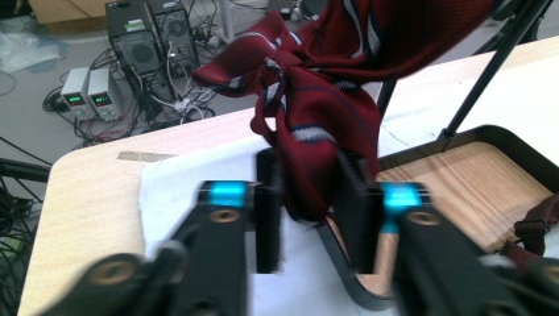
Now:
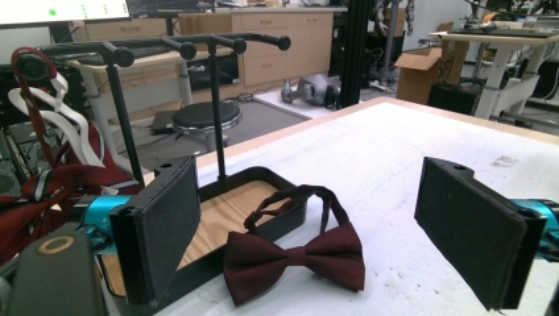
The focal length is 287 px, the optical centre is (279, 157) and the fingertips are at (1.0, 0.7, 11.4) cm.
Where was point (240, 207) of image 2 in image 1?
[470, 181]
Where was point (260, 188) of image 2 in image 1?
[491, 156]
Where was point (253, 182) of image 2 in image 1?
[477, 143]
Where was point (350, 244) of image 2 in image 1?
out of view
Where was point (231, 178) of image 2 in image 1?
[459, 137]
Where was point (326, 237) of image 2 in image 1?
out of view
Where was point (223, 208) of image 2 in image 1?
[446, 177]
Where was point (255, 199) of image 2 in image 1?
[487, 173]
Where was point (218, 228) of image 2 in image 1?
[447, 207]
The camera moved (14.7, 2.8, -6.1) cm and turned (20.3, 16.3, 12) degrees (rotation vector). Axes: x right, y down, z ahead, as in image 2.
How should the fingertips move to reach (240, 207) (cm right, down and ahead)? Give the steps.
Match in image 1: (470, 181)
Lens distortion: small
Corrected for the turn = (470, 181) rotated by (-20.3, -16.3, -12) degrees = (388, 249)
Shift in x = 388 - 240 = 148 px
Pixels from centre = 388 - 279 = 109 px
Depth = (focal length * move right - pixels from centre * move ahead) / shift = (287 * 14.7 - 109 * (-6.1)) / 148 = (4218.9 - (-664.9)) / 148 = 4883.8 / 148 = 33.0 cm
Right of the camera = (x - centre x) * depth / focal length = (240 - 279) * 33.0 / 287 = -4.5 cm
Down from the camera = (y - centre y) * depth / focal length = (207 - 157) * 33.0 / 287 = 5.7 cm
Offset = (right, down, depth) - fingertips = (-4.5, 5.7, 33.0) - (1.0, 0.7, 11.4) = (-5.5, 5.0, 21.6) cm
Would closing now pinch that exact spot? no
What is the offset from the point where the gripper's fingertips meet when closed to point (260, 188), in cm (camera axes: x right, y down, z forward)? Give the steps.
Match in image 1: (491, 156)
Lens distortion: small
Corrected for the turn = (491, 156) rotated by (-20.3, -16.3, -12) degrees = (395, 222)
Shift in x = 395 - 260 = 135 px
Pixels from centre = 395 - 279 = 116 px
Depth = (focal length * move right - pixels from centre * move ahead) / shift = (287 * 14.7 - 116 * (-6.1)) / 135 = (4218.9 - (-707.6)) / 135 = 4926.5 / 135 = 36.5 cm
Right of the camera = (x - centre x) * depth / focal length = (260 - 279) * 36.5 / 287 = -2.4 cm
Down from the camera = (y - centre y) * depth / focal length = (188 - 157) * 36.5 / 287 = 3.9 cm
Offset = (right, down, depth) - fingertips = (-2.4, 3.9, 36.5) - (1.0, 0.7, 11.4) = (-3.4, 3.2, 25.1) cm
Would closing now pinch that exact spot? no
